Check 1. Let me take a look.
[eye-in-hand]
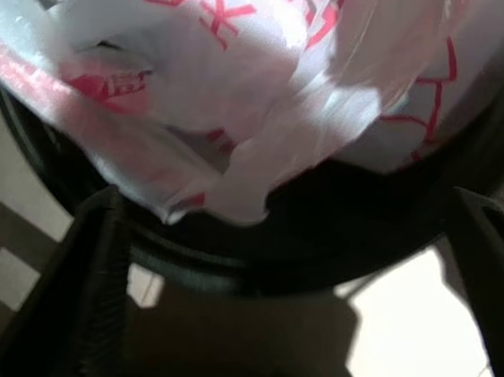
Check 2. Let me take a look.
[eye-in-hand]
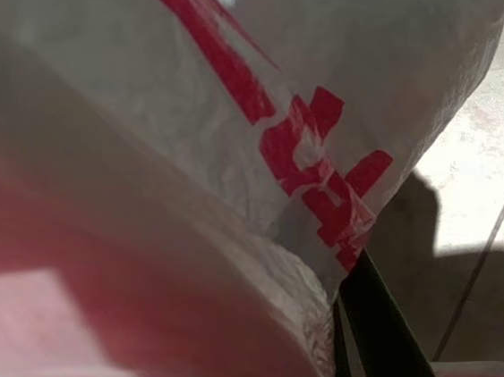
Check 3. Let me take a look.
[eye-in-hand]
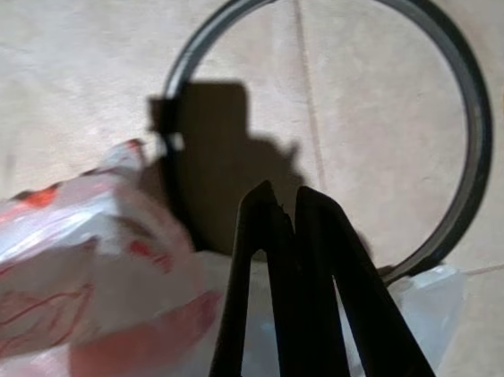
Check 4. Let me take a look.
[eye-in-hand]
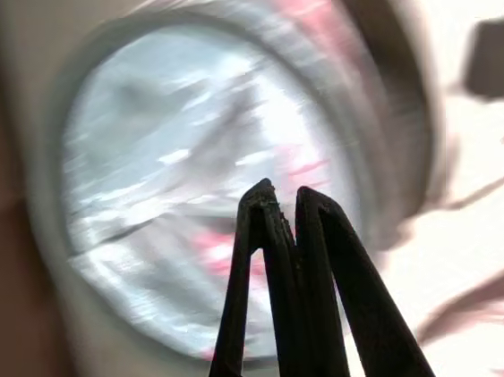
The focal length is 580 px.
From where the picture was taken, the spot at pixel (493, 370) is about 54cm away.
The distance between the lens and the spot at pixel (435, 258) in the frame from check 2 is 37cm.
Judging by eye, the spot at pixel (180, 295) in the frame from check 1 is 58cm from the camera.
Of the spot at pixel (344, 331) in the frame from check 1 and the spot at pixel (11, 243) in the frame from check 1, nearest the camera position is the spot at pixel (344, 331) in the frame from check 1.
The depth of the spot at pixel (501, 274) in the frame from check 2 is 36cm.
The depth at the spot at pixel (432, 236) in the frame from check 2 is 37cm.
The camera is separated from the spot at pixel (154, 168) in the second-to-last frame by 44cm.
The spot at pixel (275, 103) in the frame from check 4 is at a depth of 35cm.
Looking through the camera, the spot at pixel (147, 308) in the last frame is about 44cm away.
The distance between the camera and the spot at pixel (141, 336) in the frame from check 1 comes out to 60cm.
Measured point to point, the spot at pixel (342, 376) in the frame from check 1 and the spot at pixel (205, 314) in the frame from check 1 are 15cm apart.
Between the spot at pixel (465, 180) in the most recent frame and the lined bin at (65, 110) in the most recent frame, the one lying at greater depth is the spot at pixel (465, 180) in the most recent frame.
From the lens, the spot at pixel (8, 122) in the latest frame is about 85cm away.
